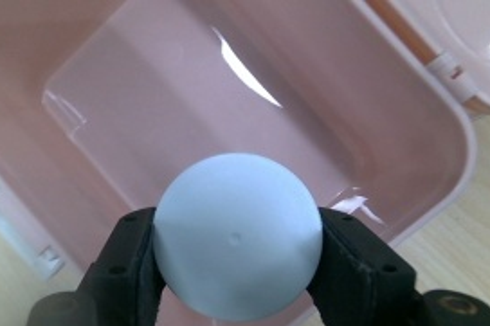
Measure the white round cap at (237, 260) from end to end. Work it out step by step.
Real size ≈ 3.7 cm
Opposite edges: (237, 153), (237, 319)
Size in pixels = 319 − 153 = 166 px
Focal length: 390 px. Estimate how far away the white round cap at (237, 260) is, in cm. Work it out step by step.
Depth = focal length × real size ÷ size in pixels = 390 × 3.7 ÷ 166 = 8.7 cm
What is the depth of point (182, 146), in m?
0.285
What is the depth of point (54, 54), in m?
0.278
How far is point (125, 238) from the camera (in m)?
0.085
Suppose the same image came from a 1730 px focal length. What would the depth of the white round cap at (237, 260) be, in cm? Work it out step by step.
Depth = focal length × real size ÷ size in pixels = 1730 × 3.7 ÷ 166 = 38.6 cm
